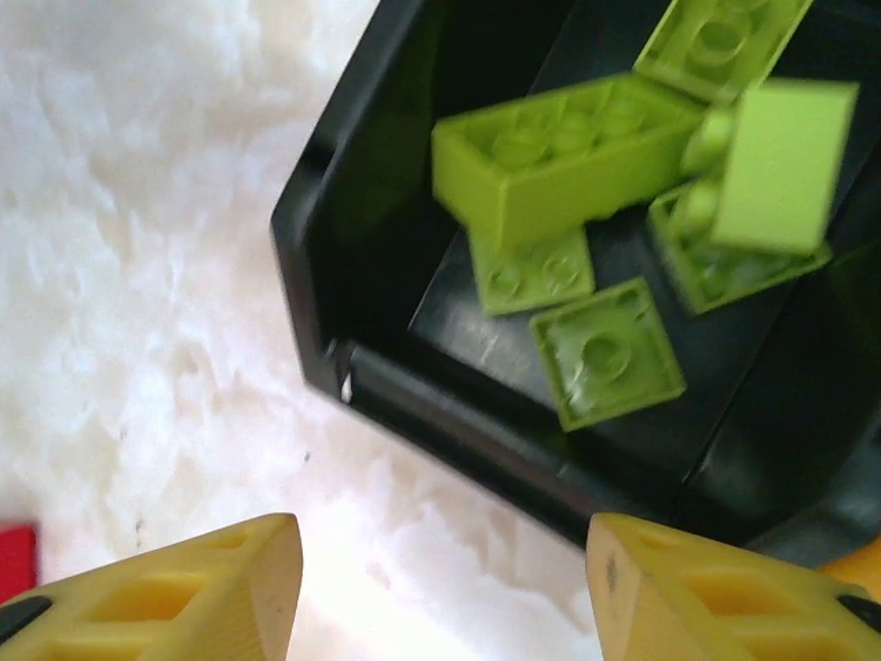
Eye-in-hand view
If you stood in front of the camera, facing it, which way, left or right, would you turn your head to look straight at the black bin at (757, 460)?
left
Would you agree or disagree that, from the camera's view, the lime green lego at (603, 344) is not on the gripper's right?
disagree
